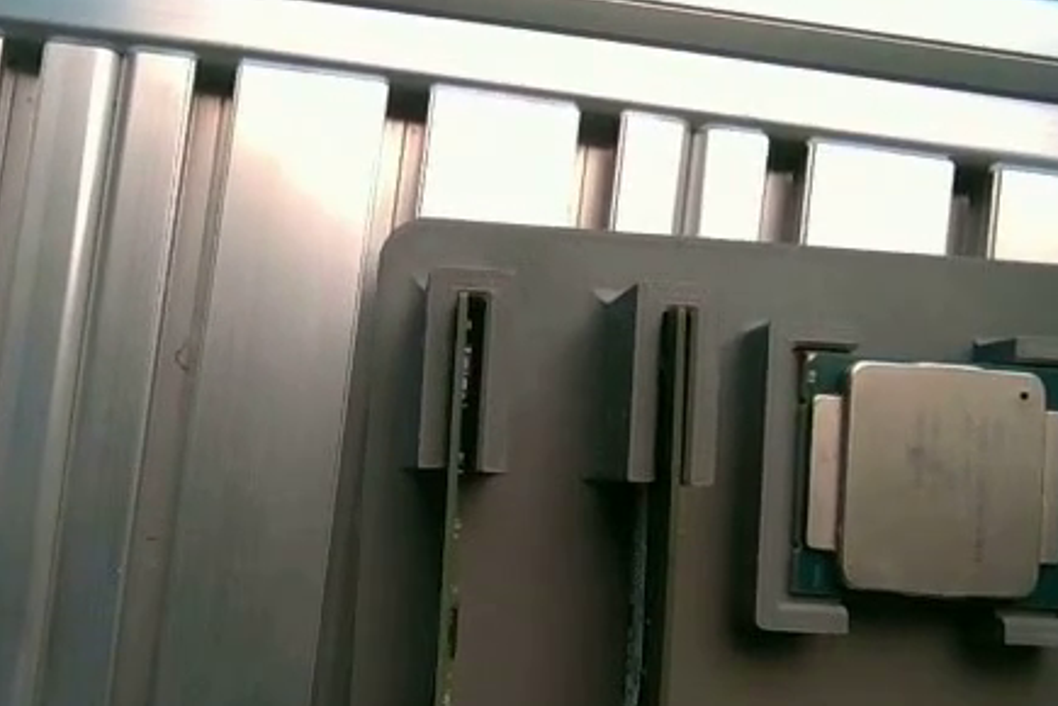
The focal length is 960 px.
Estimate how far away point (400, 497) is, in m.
0.192
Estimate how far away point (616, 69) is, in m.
0.201
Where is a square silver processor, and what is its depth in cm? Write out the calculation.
Pixel: (942, 446)
Endpoints: (938, 594), (949, 365)
Span in the image = sqrt((949 - 938)**2 + (594 - 365)**2) = 229 px
Physical span ~ 4.3 cm
Depth = focal length * physical span / span in the image = 960 * 4.3 / 229 = 18.0 cm
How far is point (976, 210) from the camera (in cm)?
20.4
